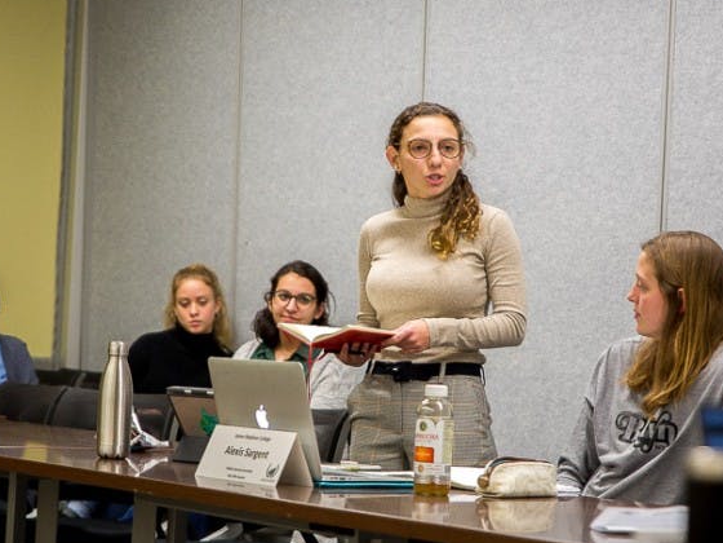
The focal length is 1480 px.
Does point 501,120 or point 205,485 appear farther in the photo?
point 501,120

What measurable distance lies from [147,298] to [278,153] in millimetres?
1229

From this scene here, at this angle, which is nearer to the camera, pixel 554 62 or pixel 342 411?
pixel 342 411

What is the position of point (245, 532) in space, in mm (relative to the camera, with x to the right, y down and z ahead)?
(-362, 814, 4632)

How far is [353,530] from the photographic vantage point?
2702 mm

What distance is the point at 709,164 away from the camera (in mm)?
5076

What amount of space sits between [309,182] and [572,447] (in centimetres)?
358

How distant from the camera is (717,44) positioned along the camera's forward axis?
508 cm

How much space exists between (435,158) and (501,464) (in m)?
1.06

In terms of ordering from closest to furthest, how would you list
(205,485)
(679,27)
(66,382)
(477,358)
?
(205,485)
(477,358)
(679,27)
(66,382)

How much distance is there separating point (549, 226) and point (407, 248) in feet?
6.20

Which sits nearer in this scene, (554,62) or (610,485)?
(610,485)

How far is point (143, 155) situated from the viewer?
769cm

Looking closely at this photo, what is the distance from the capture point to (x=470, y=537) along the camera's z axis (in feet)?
7.48

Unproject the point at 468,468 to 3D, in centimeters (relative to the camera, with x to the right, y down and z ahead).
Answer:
(23, 43, 321)

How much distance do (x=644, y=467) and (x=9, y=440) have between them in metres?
1.91

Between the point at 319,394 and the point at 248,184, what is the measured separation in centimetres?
173

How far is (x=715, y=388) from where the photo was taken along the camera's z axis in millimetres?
3089

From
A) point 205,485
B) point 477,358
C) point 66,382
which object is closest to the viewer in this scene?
point 205,485

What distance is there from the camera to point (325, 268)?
6.58 meters

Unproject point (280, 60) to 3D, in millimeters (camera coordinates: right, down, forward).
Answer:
(-376, -983, 6898)

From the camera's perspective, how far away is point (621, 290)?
5.37m

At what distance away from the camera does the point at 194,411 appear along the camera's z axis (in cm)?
361
